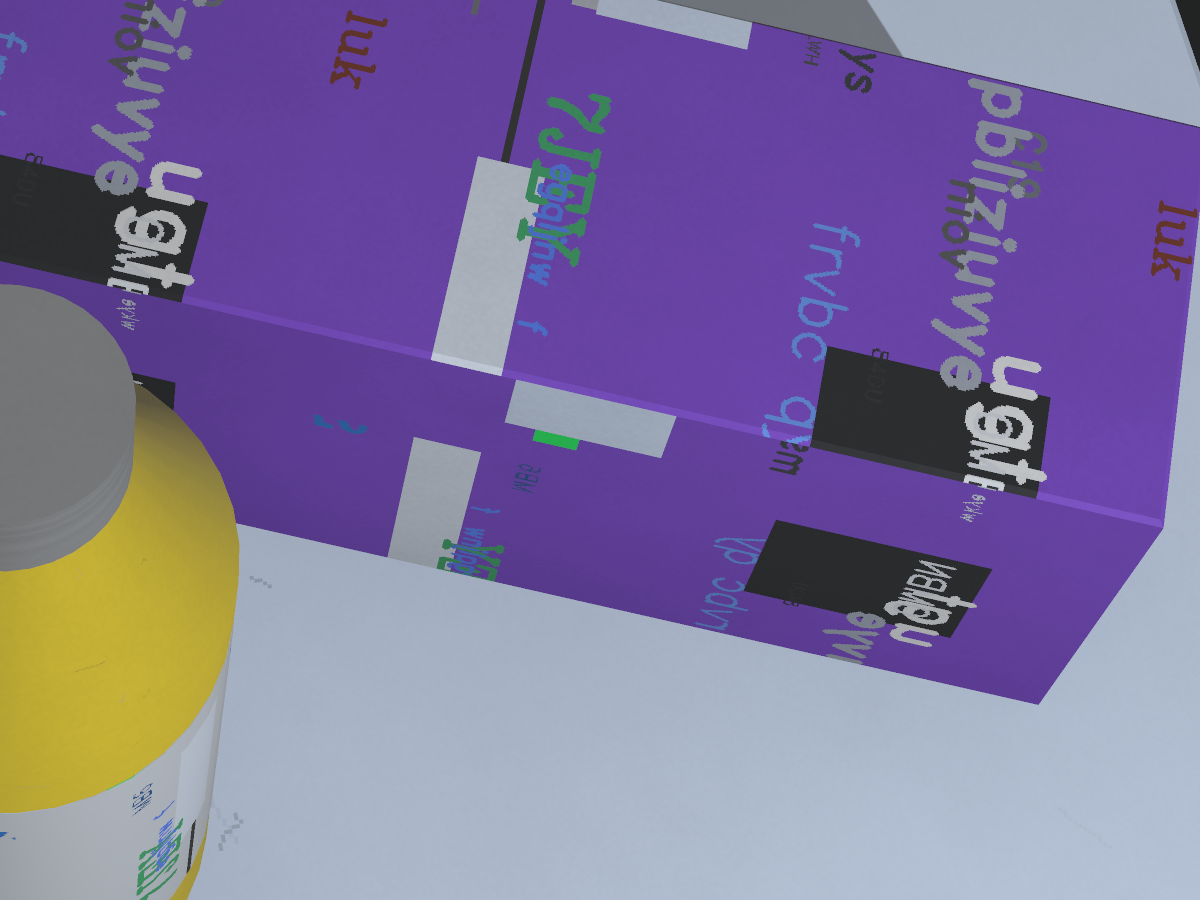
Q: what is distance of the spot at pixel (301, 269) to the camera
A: 47.1 centimetres
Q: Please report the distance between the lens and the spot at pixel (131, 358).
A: 48.4 centimetres
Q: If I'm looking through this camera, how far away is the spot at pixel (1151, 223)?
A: 49.5 centimetres
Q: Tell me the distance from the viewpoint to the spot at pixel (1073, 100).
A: 50.2 centimetres
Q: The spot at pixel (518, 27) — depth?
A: 49.3 centimetres
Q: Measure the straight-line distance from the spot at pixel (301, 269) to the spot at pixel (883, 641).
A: 11.4 centimetres
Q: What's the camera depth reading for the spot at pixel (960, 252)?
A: 48.8 centimetres
